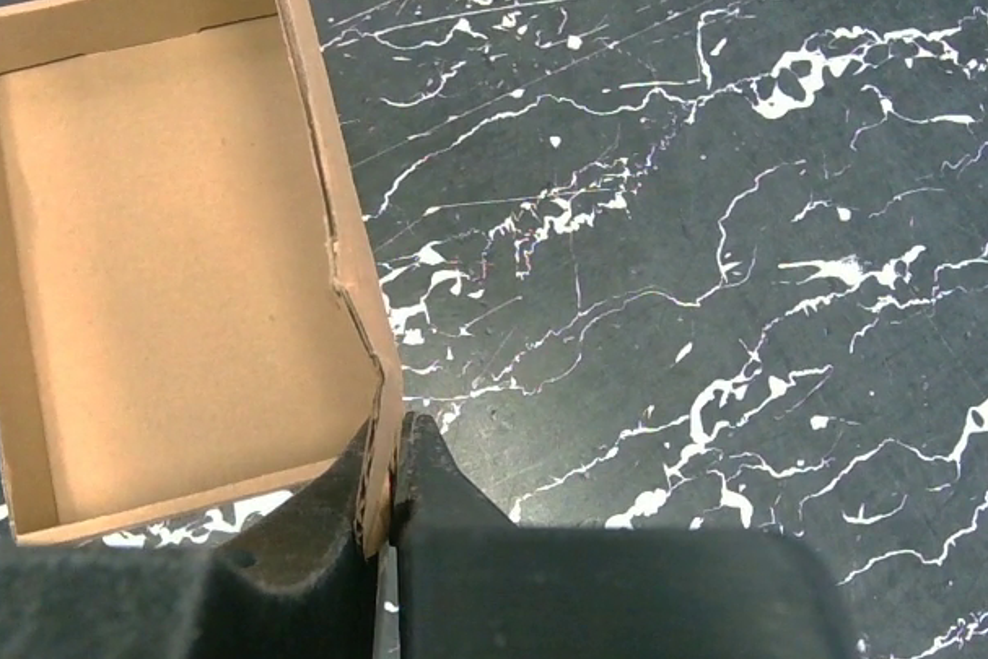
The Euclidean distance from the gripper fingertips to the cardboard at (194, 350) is 14.5 cm.
